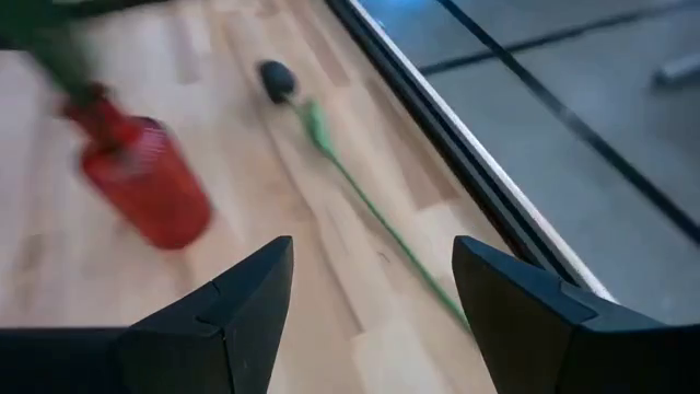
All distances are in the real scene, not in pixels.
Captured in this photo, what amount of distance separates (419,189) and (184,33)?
37.9 cm

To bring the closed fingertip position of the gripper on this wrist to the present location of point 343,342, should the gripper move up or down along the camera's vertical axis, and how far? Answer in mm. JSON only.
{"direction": "down", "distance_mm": 82}

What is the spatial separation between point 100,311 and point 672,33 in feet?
8.801

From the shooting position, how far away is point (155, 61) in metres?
0.429

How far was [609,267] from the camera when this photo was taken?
115.4 centimetres

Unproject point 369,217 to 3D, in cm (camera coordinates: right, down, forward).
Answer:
(1.8, 2.0, 29.7)

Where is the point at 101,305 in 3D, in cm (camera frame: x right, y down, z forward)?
(-18.1, 8.2, 25.8)

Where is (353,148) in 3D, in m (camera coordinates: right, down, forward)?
(0.006, -0.043, 0.341)

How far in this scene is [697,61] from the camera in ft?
5.505

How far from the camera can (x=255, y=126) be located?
0.360 m

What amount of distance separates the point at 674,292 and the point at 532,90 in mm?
982

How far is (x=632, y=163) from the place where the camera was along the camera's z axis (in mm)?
1391

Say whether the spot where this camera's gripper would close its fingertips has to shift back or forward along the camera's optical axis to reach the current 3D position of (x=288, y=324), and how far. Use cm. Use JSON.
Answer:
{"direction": "forward", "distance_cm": 13.9}

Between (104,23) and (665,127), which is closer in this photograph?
(104,23)

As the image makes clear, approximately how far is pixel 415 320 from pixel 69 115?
24.4cm

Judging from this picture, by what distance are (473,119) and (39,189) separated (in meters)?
1.520

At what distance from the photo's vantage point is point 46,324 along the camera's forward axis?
250 millimetres

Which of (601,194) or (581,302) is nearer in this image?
(581,302)

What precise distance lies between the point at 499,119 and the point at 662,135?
0.663m

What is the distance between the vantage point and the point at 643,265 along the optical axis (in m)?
1.154

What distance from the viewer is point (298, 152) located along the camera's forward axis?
1.113ft

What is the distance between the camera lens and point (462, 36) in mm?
1914

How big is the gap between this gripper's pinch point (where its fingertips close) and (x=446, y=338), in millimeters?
163

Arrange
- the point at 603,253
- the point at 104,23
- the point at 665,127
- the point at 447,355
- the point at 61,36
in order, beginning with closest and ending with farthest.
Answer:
the point at 61,36
the point at 447,355
the point at 104,23
the point at 603,253
the point at 665,127

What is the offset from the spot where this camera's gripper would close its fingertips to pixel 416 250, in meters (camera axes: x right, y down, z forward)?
(0.043, 0.026, 0.169)

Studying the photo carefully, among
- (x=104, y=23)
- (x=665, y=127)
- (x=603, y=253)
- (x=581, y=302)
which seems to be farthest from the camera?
(x=665, y=127)
